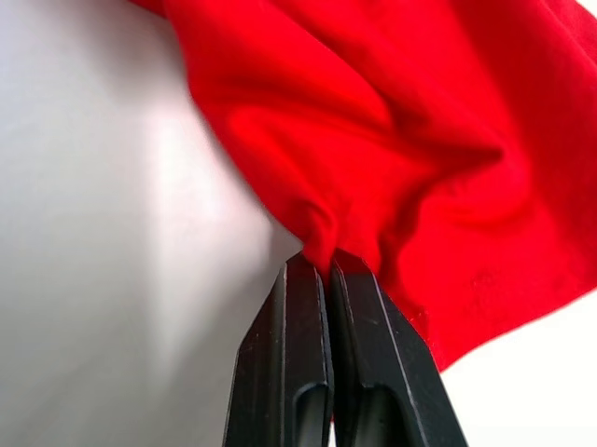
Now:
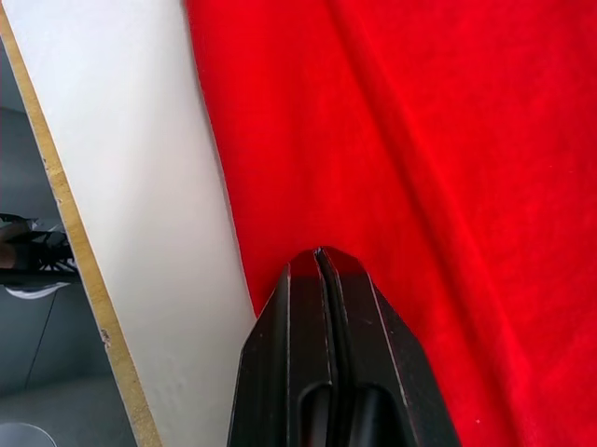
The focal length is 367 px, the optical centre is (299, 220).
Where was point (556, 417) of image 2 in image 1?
out of view
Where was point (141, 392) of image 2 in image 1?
moved
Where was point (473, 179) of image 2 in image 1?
out of view
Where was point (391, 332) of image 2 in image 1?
on the gripper
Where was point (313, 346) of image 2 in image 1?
on the gripper
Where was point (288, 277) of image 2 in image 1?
on the gripper
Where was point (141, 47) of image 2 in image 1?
out of view
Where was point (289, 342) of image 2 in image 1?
on the gripper
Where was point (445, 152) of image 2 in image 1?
out of view
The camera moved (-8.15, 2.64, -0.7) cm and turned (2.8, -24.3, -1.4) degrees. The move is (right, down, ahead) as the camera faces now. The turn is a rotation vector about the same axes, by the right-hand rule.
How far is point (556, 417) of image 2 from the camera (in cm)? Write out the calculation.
Same point in image 1: out of view, so can't triangulate
Estimated depth ≈ 8.2 cm
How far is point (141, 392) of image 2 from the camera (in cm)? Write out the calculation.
Same point in image 1: it moved, so can't triangulate
Estimated depth ≈ 8.3 cm
